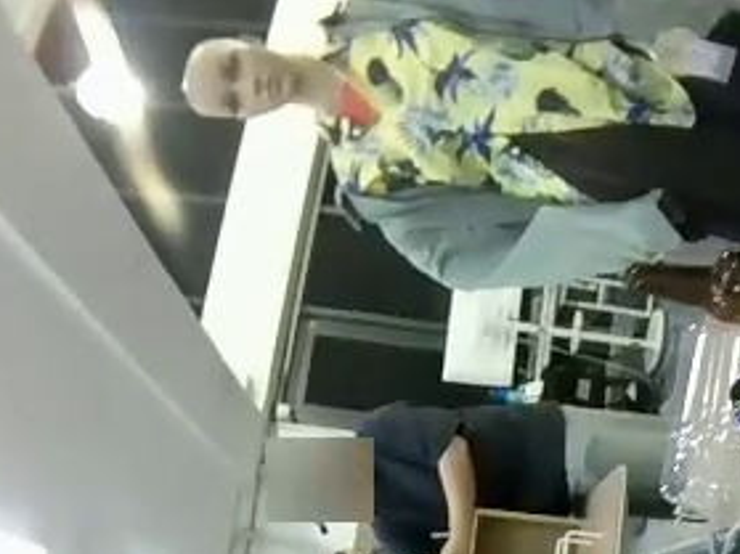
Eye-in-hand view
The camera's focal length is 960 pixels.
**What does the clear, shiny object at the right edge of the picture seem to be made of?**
Transparent plastic

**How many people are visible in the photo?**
Two people are visible in the photo.

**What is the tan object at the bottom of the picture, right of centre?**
It appears to be an open box or a similar container.

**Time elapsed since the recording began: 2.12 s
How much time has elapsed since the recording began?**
The elapsed time is 2.12 seconds.

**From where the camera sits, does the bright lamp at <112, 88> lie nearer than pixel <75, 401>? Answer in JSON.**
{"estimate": false}

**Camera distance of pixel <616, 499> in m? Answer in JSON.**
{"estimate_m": 2.37}

